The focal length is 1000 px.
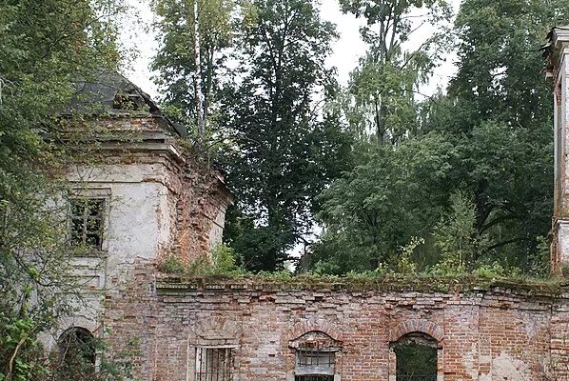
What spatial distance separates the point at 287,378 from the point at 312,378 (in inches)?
140

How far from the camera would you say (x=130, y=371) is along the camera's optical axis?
57.1 ft

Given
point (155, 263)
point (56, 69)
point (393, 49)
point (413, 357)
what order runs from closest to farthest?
point (56, 69) → point (155, 263) → point (413, 357) → point (393, 49)

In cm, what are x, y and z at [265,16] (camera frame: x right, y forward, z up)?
(-61, 3237, 566)

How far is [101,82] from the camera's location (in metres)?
18.8

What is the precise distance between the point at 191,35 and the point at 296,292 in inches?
519

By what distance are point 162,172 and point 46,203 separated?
2.33 metres

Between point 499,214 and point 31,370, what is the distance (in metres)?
16.0

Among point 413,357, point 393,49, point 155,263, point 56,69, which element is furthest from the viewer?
point 393,49

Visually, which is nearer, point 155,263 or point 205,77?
point 155,263

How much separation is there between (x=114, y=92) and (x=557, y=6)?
14902mm

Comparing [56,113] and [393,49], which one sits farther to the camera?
[393,49]

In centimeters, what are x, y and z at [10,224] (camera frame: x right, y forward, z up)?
(-399, 1506, -48)

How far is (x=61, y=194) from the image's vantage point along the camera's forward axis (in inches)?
726

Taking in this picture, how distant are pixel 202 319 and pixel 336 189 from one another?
10.8m

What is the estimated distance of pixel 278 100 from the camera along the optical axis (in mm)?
31974

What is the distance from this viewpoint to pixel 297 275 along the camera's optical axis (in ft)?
58.5

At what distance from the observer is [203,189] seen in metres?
21.7

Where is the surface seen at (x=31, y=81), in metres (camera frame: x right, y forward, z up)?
(-3.57, 14.42, 1.56)

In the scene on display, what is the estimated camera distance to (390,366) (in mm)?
17022

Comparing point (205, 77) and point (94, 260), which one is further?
point (205, 77)

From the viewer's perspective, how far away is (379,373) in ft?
55.8

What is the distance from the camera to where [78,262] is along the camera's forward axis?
1911 cm
